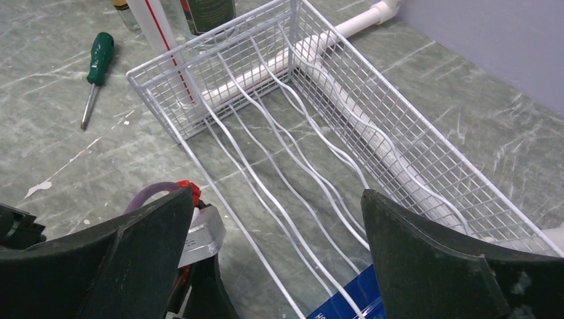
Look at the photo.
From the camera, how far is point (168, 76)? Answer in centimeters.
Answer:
30.1 cm
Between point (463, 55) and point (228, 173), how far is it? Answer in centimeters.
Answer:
43.9 cm
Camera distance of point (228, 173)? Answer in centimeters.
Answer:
38.9 cm
